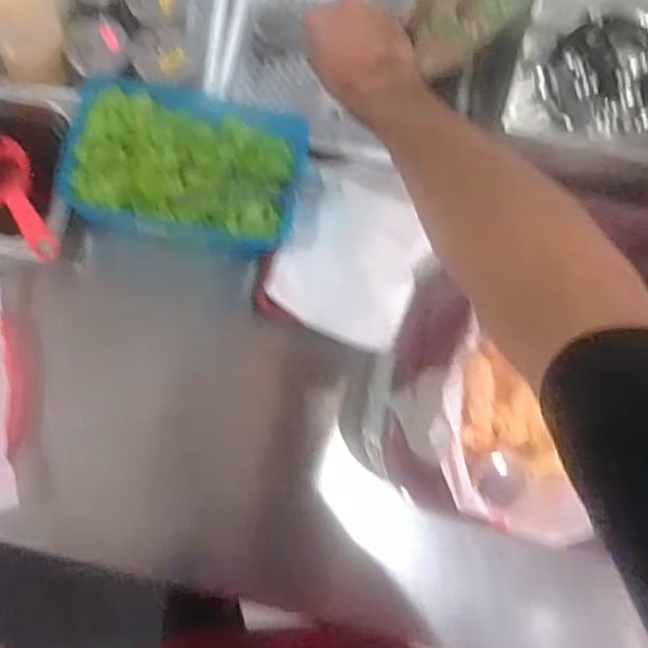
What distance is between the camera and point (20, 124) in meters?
0.609

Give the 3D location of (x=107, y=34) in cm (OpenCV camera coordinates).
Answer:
(-20.9, -28.3, 60.8)

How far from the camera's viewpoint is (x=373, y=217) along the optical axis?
1.982ft

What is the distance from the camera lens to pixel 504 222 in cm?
43.0

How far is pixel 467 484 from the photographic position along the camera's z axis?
0.622 meters

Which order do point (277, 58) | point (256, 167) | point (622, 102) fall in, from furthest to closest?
point (277, 58), point (256, 167), point (622, 102)

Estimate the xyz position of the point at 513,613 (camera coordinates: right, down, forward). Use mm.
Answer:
(161, 261, 724)

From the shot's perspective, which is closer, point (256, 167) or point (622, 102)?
point (622, 102)

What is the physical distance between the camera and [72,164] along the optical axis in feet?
1.880

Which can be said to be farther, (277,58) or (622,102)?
(277,58)

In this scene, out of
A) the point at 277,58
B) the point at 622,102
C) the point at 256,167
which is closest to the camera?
the point at 622,102

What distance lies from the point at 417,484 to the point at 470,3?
1.302ft

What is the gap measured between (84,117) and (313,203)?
0.225 meters

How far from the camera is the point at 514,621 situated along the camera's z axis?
2.370ft

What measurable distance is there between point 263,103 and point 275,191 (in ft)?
0.521

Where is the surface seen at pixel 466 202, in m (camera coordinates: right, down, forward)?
(0.084, -0.079, 0.452)

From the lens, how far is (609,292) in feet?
1.257

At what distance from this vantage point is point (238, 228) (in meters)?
0.618

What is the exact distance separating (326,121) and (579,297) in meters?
0.413

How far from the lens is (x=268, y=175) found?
2.054ft

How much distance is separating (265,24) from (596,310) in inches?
18.21

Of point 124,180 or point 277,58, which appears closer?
point 124,180

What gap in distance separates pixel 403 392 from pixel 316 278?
0.125 meters
